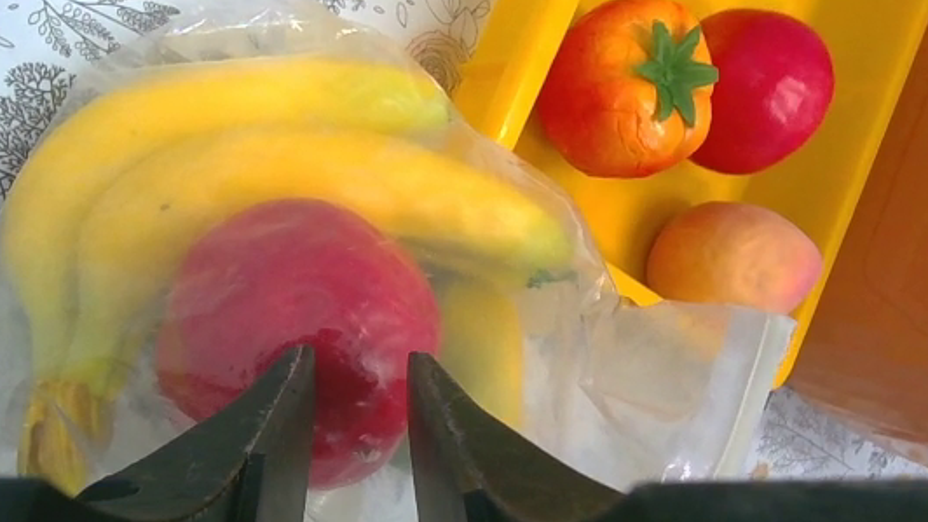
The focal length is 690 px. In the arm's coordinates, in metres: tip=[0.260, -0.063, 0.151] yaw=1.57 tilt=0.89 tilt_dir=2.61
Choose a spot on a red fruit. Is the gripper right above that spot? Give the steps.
Red fruit: pixel (763, 88)
Spot straight below the gripper: (337, 357)
Gap right in the picture ≈ 0.252 m
Gap up in the picture ≈ 0.084 m
Picture right, in the arm's axes = (cos(yaw), sin(yaw)) = (cos(1.57), sin(1.57)) = (0.001, 1.000)
Picture up, in the arm's axes = (-sin(yaw), cos(yaw)) = (-1.000, 0.001)
Move = gap right × picture right + gap up × picture up = 0.252 × (0.001, 1.000) + 0.084 × (-1.000, 0.001) = (-0.084, 0.252) m
Goal = tip + move = (0.260, -0.063) + (-0.084, 0.252) = (0.176, 0.189) m
Distance to move = √((-0.084)² + 0.252²) = 0.266 m
Lined up (within 0.02 m)? 0.266 ≥ 0.02, so no
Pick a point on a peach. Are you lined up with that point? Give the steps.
Peach: pixel (736, 257)
Spot straight below the gripper: (337, 357)
Gap right in the picture ≈ 0.253 m
Gap up in the picture ≈ 0.004 m
Picture right, in the arm's axes = (cos(yaw), sin(yaw)) = (cos(1.57), sin(1.57)) = (0.001, 1.000)
Picture up, in the arm's axes = (-sin(yaw), cos(yaw)) = (-1.000, 0.001)
Move = gap right × picture right + gap up × picture up = 0.253 × (0.001, 1.000) + 0.004 × (-1.000, 0.001) = (-0.004, 0.253) m
Goal = tip + move = (0.260, -0.063) + (-0.004, 0.253) = (0.256, 0.190) m
Distance to move = √((-0.004)² + 0.253²) = 0.253 m
Lined up (within 0.02 m)? 0.253 ≥ 0.02, so no
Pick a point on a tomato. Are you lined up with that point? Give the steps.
Tomato: pixel (627, 88)
Spot straight below the gripper: (337, 357)
Gap right in the picture ≈ 0.164 m
Gap up in the picture ≈ 0.078 m
Picture right, in the arm's axes = (cos(yaw), sin(yaw)) = (cos(1.57), sin(1.57)) = (0.001, 1.000)
Picture up, in the arm's axes = (-sin(yaw), cos(yaw)) = (-1.000, 0.001)
Move = gap right × picture right + gap up × picture up = 0.164 × (0.001, 1.000) + 0.078 × (-1.000, 0.001) = (-0.078, 0.164) m
Goal = tip + move = (0.260, -0.063) + (-0.078, 0.164) = (0.182, 0.101) m
Distance to move = √((-0.078)² + 0.164²) = 0.182 m
Lined up (within 0.02 m)? 0.182 ≥ 0.02, so no
